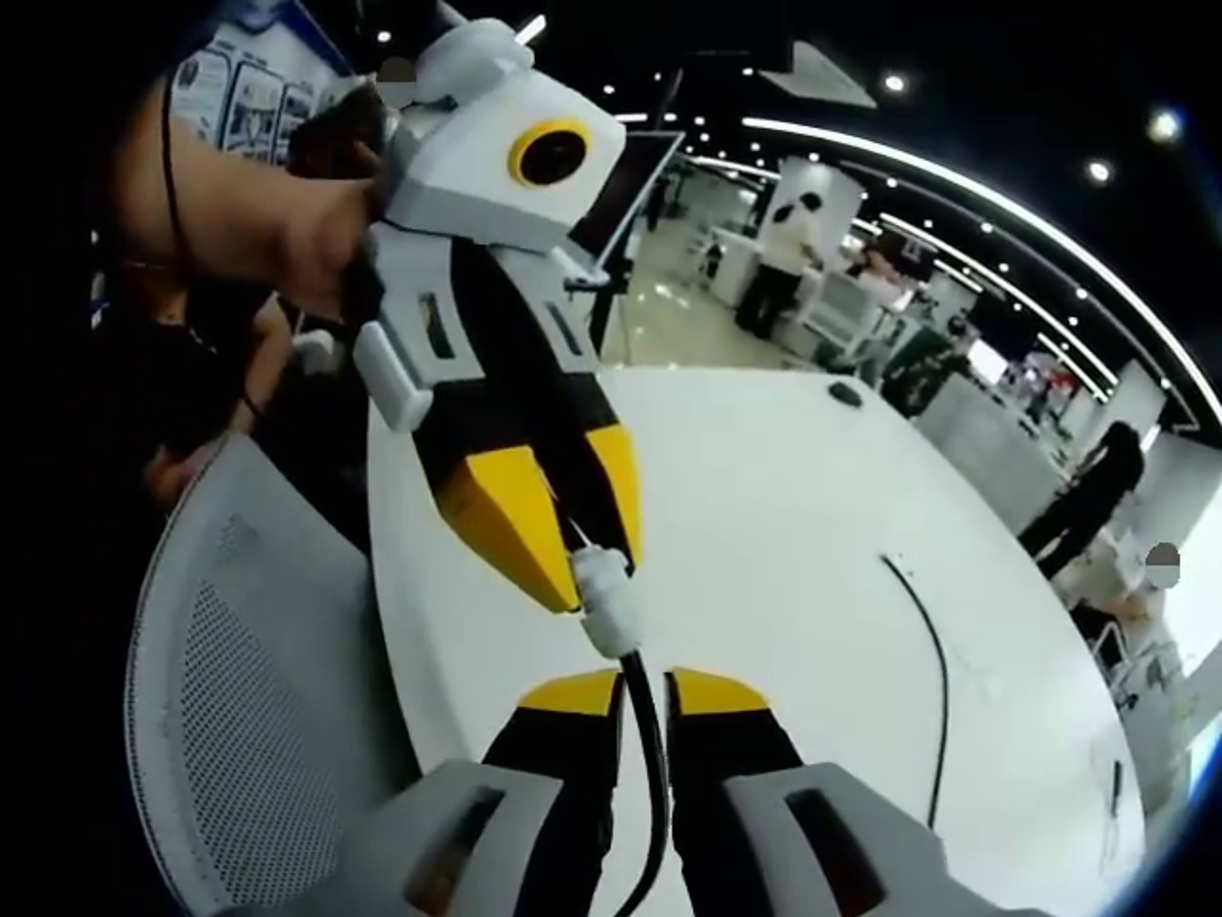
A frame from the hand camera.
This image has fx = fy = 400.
Tell me how wide the gland is. Use cm. Leave out the unit. -> 1.5
